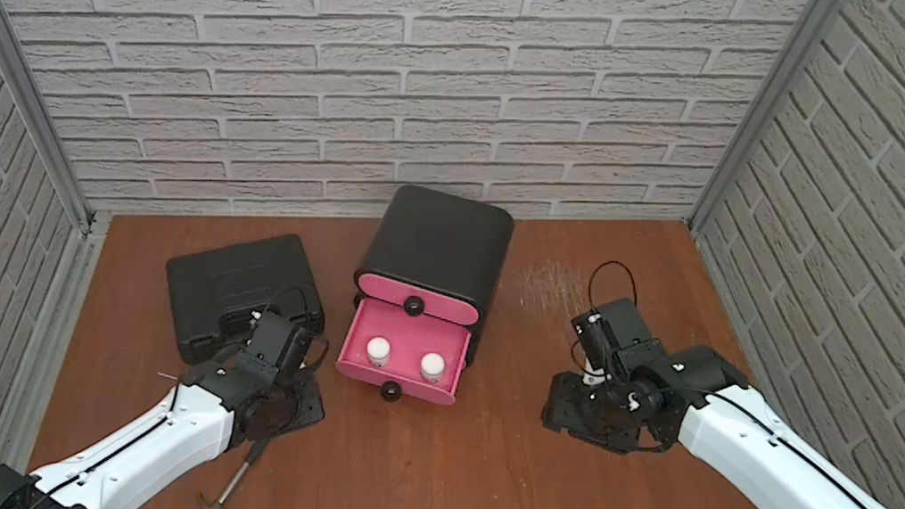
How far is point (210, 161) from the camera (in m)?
1.171
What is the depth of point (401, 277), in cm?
90.9
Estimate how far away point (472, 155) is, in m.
1.160
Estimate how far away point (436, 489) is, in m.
0.903
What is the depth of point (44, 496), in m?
0.450
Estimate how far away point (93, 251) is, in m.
1.201
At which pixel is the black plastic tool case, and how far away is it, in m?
(201, 289), 1.056 m
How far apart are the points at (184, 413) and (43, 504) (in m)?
0.140
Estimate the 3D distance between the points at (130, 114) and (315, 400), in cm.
62.4
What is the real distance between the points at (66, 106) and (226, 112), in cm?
26.7
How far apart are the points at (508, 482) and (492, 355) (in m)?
0.207
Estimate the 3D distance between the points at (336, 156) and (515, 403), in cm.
52.7
